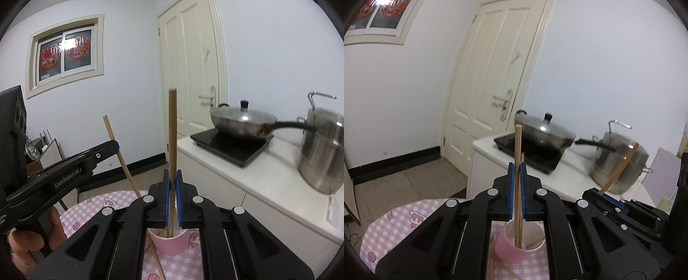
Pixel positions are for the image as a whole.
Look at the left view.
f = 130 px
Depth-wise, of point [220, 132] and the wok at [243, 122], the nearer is the wok at [243, 122].
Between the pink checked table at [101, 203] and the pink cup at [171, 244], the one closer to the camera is the pink cup.
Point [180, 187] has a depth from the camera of 9.5 cm.
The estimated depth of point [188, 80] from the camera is 111.4 cm.
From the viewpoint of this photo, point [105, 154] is 13.9 cm away.
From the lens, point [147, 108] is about 160.3 cm away.
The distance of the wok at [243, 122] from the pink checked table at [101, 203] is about 55.6 cm.
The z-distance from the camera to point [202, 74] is 95.0 cm.
